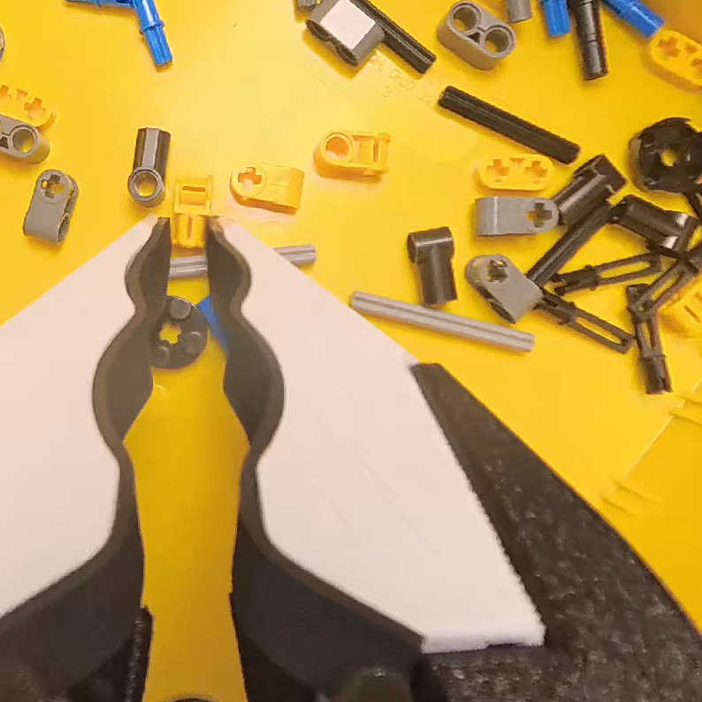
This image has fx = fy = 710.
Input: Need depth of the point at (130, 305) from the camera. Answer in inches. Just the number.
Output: 4.0
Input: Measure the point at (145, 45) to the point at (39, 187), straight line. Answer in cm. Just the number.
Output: 4.0
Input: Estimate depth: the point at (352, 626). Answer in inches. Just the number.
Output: 2.8
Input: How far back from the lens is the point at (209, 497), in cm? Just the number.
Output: 15.9
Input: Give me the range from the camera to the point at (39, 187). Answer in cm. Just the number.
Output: 13.7
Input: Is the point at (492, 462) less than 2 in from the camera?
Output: no
